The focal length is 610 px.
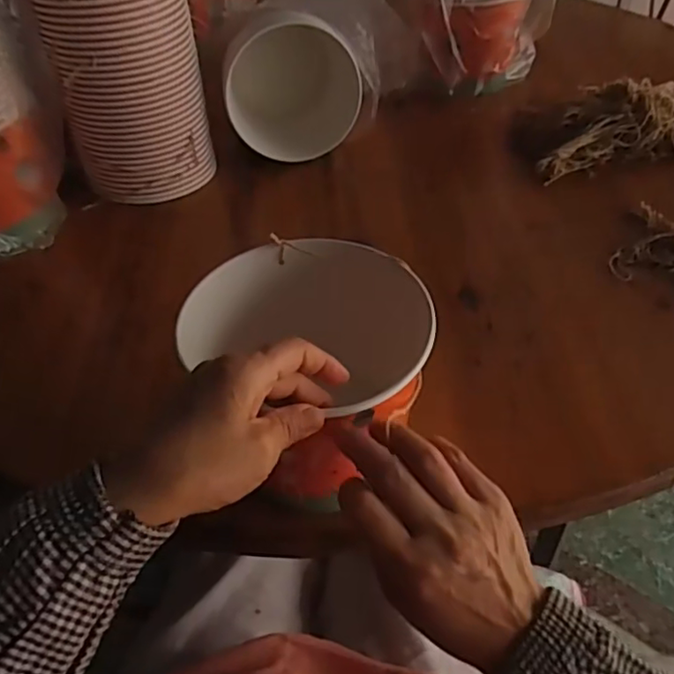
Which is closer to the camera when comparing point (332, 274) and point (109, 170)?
point (332, 274)

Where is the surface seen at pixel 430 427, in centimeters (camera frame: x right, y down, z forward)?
(7.5, 7.3, 49.0)

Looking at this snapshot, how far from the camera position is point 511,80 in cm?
91.1

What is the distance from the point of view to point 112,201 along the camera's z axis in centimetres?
75.0

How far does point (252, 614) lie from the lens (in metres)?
0.546

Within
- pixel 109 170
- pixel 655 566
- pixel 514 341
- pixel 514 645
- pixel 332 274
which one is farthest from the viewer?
pixel 655 566

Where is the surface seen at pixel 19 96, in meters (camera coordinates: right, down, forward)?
(-0.306, -0.232, 0.585)

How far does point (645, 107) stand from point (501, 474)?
52.1 cm

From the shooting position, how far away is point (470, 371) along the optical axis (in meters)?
0.529

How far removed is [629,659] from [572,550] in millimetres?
988

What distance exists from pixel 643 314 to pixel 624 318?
0.019 metres

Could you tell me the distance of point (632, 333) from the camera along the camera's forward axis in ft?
1.768

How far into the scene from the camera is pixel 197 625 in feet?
1.735

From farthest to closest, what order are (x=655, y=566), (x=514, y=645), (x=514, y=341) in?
(x=655, y=566)
(x=514, y=341)
(x=514, y=645)

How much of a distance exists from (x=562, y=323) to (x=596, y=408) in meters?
0.092

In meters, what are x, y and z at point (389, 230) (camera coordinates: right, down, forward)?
(0.059, -0.120, 0.688)

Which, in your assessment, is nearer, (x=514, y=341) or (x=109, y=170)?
(x=514, y=341)

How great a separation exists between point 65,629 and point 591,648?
0.796 ft

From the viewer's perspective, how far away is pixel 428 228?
0.688 meters

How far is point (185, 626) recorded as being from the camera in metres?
0.529

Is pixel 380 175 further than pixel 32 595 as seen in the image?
Yes

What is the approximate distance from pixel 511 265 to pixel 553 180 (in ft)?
0.583

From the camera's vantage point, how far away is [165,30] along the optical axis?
2.133 feet
